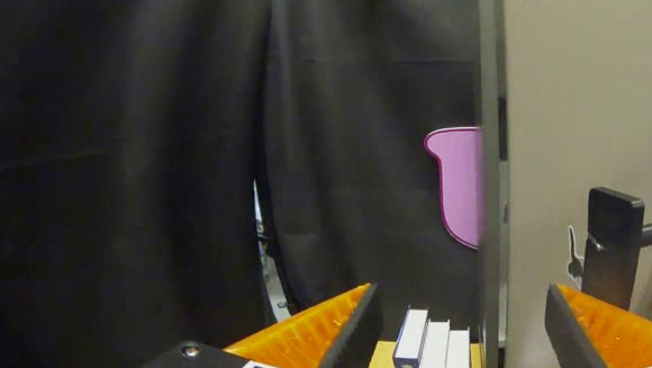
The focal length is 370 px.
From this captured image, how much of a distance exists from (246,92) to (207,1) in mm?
194

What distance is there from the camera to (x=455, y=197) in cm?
65.8

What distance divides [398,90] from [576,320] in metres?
0.60

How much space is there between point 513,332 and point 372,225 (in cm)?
43.1

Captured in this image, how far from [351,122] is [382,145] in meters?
0.08

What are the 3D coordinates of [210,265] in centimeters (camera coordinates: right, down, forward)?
(-19.2, 14.5, 54.3)

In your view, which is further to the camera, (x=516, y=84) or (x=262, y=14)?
(x=262, y=14)

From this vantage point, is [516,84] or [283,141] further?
[283,141]

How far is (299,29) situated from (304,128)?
0.22 meters

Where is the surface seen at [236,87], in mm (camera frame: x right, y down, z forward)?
(-163, -175, 590)

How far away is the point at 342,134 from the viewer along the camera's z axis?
0.69 metres

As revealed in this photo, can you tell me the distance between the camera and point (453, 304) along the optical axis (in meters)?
0.74

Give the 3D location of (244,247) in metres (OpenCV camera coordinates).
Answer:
(-0.152, 0.127, 0.628)

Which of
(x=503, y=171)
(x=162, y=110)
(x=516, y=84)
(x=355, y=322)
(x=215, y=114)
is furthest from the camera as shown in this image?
(x=215, y=114)

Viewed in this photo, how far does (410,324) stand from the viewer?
1.797ft

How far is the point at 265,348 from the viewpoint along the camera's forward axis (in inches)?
4.18

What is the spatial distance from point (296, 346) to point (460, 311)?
750mm

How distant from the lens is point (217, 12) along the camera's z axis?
0.52 meters

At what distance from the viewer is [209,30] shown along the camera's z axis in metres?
0.51

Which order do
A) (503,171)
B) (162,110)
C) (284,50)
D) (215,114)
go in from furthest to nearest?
(284,50) > (215,114) > (162,110) > (503,171)

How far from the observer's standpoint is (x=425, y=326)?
0.54m

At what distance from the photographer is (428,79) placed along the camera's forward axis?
614mm
